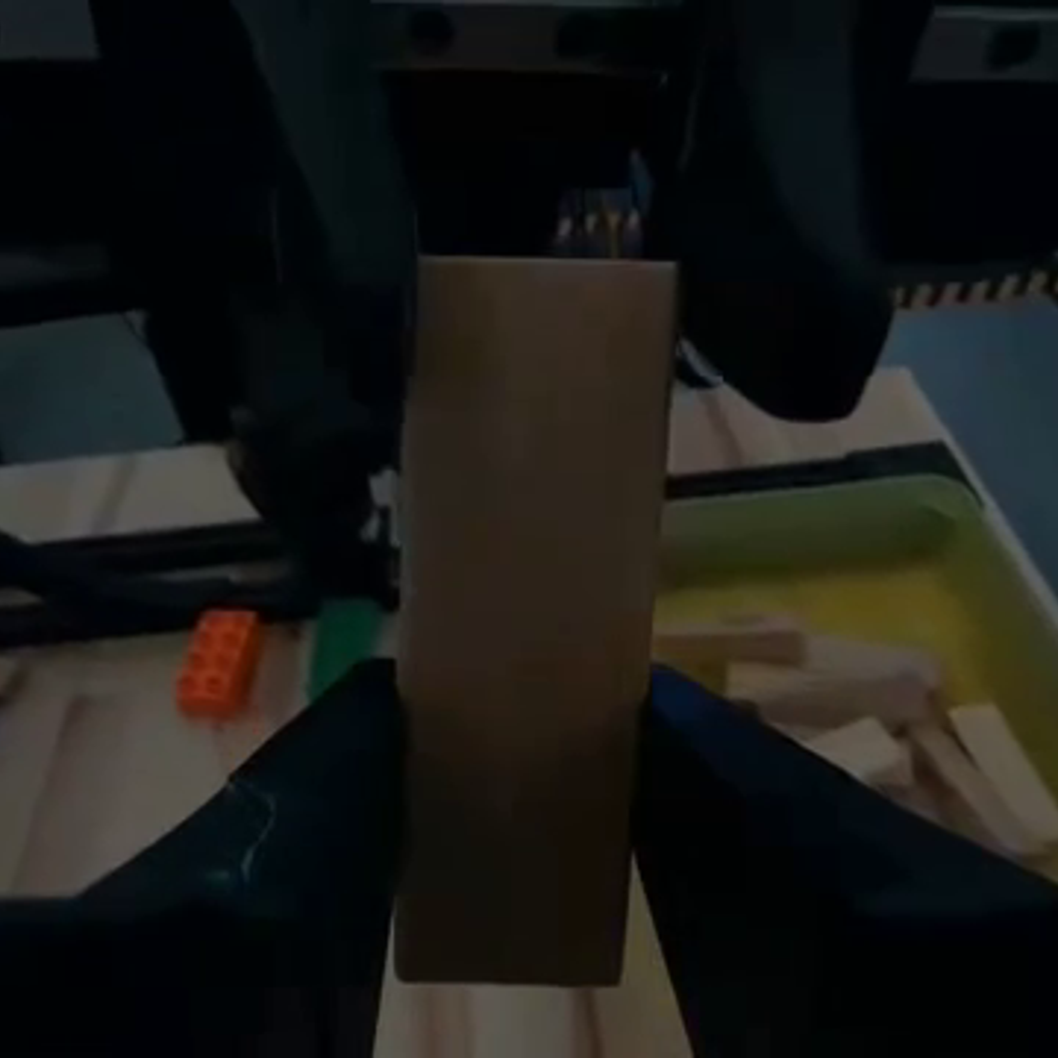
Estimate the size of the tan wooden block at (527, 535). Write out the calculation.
Physical size ≈ 7.4 cm
Edges: (493, 983), (549, 259)
Size in pixels = sqrt((549 - 493)^2 + (983 - 259)^2) = 726 px
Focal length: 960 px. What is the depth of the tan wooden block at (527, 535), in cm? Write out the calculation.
Depth = focal length * physical size / size in pixels = 960 * 7.4 / 726 = 9.8 cm
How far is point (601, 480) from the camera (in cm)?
9.1
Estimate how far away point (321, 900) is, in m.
0.063
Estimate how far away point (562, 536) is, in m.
0.092
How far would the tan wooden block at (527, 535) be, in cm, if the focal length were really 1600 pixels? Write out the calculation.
Depth = focal length * physical size / size in pixels = 1600 * 7.4 / 726 = 16.3 cm
